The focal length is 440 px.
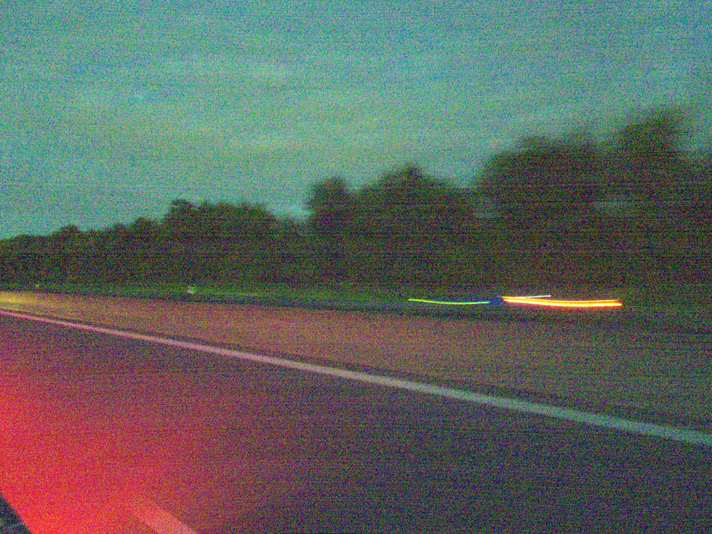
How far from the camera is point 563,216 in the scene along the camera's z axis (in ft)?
91.5

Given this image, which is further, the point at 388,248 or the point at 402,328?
the point at 388,248

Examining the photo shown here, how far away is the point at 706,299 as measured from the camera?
23.2 m

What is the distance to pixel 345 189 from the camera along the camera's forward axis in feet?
132

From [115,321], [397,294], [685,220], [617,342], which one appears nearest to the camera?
[617,342]

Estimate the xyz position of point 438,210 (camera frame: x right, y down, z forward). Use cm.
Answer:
(615, -416, 3377)

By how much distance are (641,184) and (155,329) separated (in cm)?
2762

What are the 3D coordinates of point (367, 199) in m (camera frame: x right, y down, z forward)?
(0.90, -5.35, 36.26)

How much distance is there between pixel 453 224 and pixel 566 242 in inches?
328

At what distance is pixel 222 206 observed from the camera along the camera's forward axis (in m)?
50.4

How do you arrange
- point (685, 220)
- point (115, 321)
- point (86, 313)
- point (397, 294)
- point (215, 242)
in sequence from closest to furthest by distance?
1. point (115, 321)
2. point (86, 313)
3. point (685, 220)
4. point (397, 294)
5. point (215, 242)

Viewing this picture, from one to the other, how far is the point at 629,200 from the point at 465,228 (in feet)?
35.1

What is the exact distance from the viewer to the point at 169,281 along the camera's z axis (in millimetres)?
56117

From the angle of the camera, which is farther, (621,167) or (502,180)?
(502,180)

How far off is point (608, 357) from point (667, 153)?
1014 inches

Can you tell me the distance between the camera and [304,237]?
4141 cm

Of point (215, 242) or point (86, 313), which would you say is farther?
point (215, 242)

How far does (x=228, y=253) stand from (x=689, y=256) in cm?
4171

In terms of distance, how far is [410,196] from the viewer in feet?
112

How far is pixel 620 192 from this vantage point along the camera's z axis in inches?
1016

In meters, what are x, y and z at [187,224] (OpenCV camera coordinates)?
(-20.41, -5.01, 52.67)

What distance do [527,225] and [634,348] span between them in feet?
92.0

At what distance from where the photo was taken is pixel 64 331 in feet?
37.6
